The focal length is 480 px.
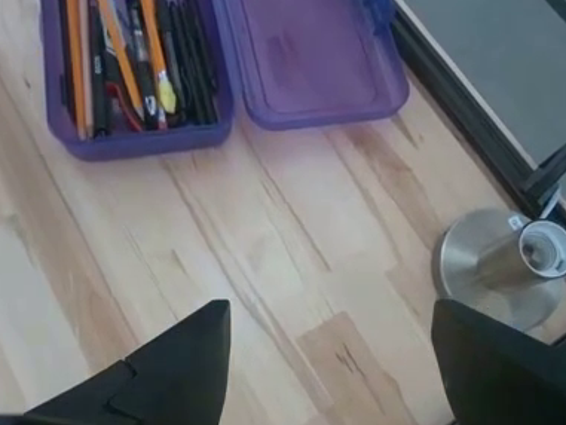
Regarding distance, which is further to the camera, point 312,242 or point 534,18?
point 534,18

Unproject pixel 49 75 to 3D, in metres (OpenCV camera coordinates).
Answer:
(-0.181, -0.107, 0.382)

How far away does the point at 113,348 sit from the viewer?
32.9 centimetres

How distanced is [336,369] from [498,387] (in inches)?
10.84

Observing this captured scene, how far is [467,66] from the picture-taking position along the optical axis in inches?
62.24

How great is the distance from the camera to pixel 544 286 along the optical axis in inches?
14.06

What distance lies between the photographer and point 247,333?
1.127 ft

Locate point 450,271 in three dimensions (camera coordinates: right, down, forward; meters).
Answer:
(0.128, 0.045, 0.365)

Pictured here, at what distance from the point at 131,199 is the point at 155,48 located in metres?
0.127

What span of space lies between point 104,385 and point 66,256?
315 mm

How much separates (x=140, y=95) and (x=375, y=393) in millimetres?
288

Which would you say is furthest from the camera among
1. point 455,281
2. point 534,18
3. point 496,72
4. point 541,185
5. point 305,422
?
point 534,18

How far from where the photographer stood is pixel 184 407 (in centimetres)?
7.2

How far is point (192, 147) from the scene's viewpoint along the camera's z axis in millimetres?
384

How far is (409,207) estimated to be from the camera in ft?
1.307

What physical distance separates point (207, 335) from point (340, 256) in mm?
297

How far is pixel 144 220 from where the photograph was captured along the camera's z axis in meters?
0.368

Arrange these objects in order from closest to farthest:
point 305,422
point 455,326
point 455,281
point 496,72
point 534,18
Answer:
point 455,326 → point 305,422 → point 455,281 → point 496,72 → point 534,18

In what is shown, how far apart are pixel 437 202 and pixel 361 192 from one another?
6.5 cm

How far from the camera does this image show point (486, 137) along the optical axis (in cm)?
42.4

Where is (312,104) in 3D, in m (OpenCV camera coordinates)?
(0.025, -0.090, 0.413)

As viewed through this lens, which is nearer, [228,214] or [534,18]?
[228,214]

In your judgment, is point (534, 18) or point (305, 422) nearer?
point (305, 422)
